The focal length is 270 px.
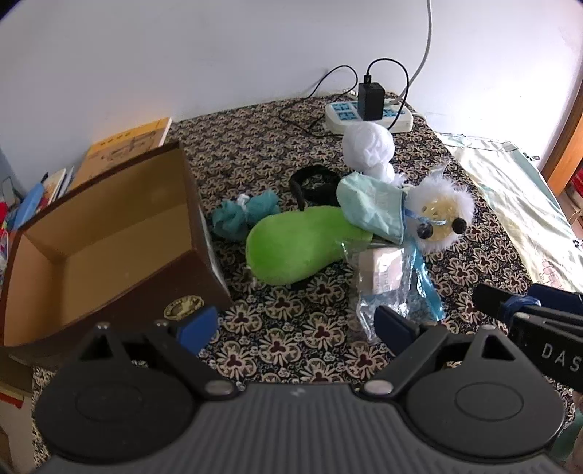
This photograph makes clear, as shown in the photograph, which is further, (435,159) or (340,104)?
(340,104)

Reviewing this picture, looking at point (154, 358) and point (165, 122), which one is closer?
point (154, 358)

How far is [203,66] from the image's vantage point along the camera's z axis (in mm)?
484

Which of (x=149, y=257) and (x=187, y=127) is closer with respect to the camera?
(x=149, y=257)

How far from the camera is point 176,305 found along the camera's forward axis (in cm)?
23.2

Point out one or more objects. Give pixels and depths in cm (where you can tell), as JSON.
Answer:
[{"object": "black band", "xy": [317, 182]}, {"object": "power strip", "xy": [354, 118]}, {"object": "clear bag", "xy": [383, 274]}, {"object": "pale blue pouch", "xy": [372, 208], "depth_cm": 25.8}, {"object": "white fluffy ball toy", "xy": [441, 219], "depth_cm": 28.3}, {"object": "open brown box", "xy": [106, 248], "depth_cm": 34.3}]

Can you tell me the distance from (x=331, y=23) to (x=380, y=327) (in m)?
0.61

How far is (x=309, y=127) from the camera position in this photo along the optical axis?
49.9cm

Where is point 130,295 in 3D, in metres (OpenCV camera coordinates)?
(-0.138, 0.043, 0.187)

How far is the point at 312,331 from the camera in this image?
0.900ft

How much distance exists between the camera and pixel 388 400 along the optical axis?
0.181 feet

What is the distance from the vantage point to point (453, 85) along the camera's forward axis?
59.1 cm

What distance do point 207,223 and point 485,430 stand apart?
1.228 feet

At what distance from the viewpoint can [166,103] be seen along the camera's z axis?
530 millimetres

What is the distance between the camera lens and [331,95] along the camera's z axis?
59.0cm

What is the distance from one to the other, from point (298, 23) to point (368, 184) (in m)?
0.43

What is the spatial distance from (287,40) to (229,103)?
20.4 centimetres

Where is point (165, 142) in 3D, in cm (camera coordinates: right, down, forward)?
(-29.9, -22.1, 52.0)
